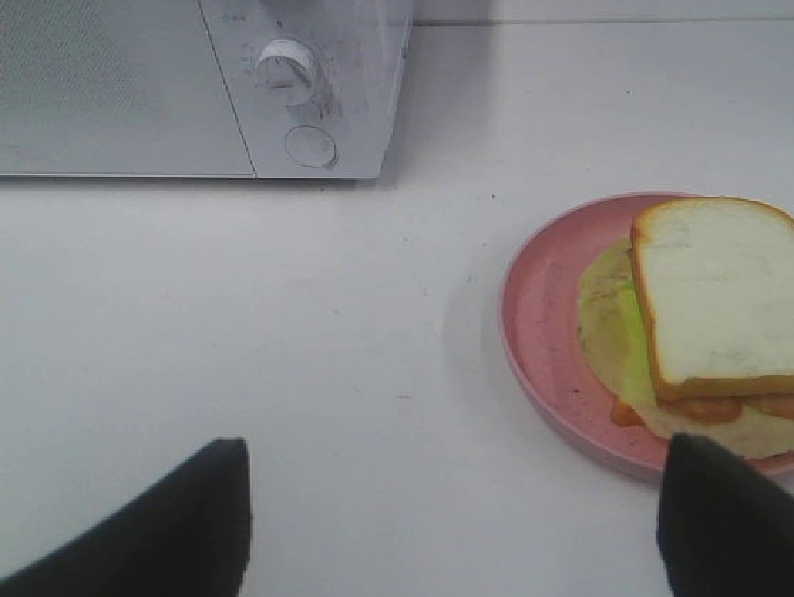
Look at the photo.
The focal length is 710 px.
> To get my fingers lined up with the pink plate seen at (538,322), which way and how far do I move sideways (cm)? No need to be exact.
6 cm right
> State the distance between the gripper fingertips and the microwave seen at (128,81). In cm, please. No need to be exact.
Around 45 cm
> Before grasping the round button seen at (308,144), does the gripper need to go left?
Yes
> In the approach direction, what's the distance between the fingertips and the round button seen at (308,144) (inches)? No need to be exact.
Around 16 in
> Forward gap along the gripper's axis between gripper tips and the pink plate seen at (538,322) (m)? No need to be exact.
Around 0.31 m
